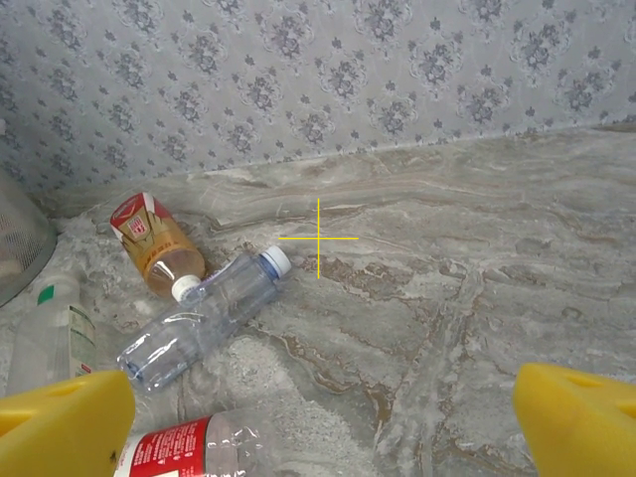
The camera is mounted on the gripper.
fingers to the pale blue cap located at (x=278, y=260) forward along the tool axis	10.9 inches
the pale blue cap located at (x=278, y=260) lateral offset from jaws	1.6 inches to the left
